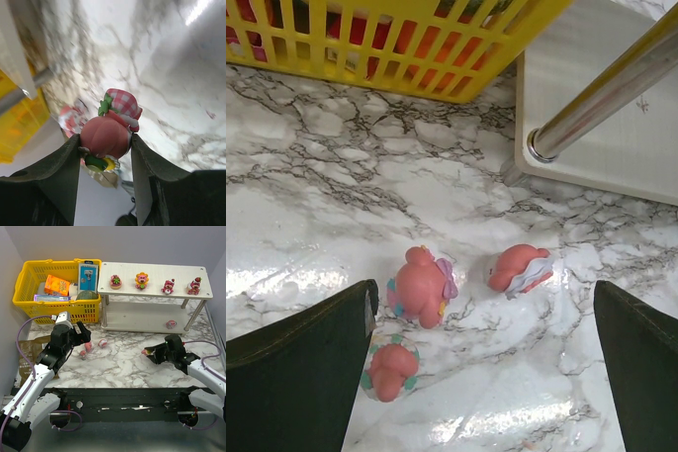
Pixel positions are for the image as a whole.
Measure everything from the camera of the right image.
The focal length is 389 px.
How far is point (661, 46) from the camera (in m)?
0.19
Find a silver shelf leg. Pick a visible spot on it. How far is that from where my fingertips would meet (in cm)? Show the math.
Where the fingertips would meet: at (484, 291), depth ≈ 14.9 cm
Silver shelf leg: at (626, 89), depth ≈ 21.5 cm
Forward = object depth - fingertip depth = 21.5 - 14.9 = 6.6 cm
Right of the fingertips ≈ 7.7 cm
Down from the fingertips ≈ -10.4 cm
Total distance = √(forward² + right² + down²) = √(6.6² + 7.7² + (-10.4)²) = 14.5 cm
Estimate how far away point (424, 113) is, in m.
0.35
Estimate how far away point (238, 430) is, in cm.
7.2
